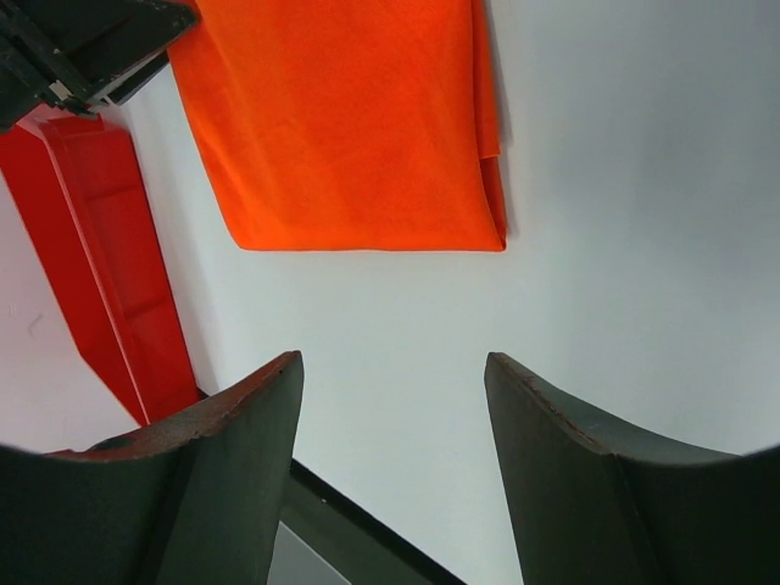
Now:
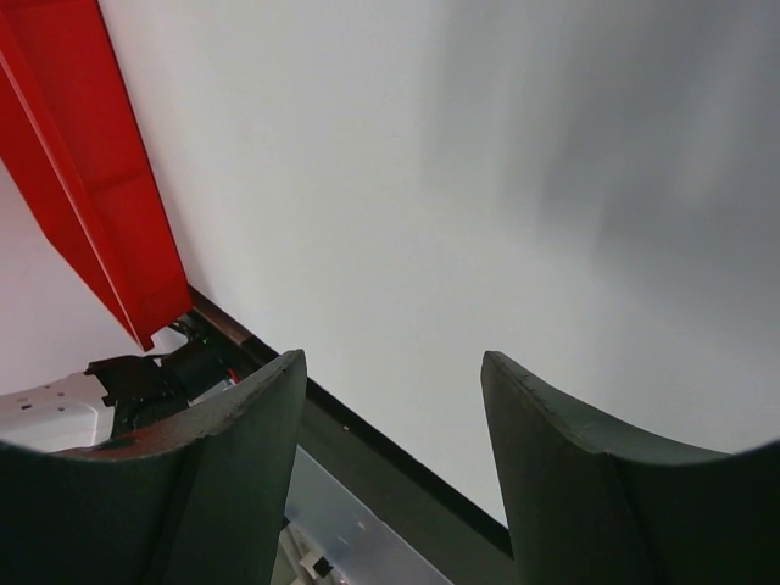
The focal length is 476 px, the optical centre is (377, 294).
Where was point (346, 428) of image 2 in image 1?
[324, 500]
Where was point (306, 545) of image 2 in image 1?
out of view
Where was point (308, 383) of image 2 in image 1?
[293, 464]
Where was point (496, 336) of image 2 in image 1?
[406, 404]
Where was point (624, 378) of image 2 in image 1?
[479, 423]
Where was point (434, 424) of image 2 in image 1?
[383, 483]
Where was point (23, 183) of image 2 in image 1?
[68, 311]
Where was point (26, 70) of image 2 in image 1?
[93, 237]
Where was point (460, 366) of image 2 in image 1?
[390, 430]
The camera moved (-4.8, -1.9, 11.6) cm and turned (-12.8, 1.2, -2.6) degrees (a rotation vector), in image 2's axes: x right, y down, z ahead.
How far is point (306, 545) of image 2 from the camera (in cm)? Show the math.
Match in image 1: out of view, so can't triangulate
Depth ≈ 85.7 cm
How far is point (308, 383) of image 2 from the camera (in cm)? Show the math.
Match in image 1: (293, 464)
Lens distortion: small
Without the rotation = (293, 464) rotated by (12.8, -1.2, 2.6) degrees = (282, 348)
Shift in y = 348 − 383 = -35 px
Pixels from centre = 348 − 294 = 54 px
Depth = (focal length × move down − pixels from centre × move ahead) / shift = (476 × (-1.9) − 54 × 11.6) / (-35) = (-904.4 − 626.4) / (-35) = -1530.8 / (-35) = 43.7 cm
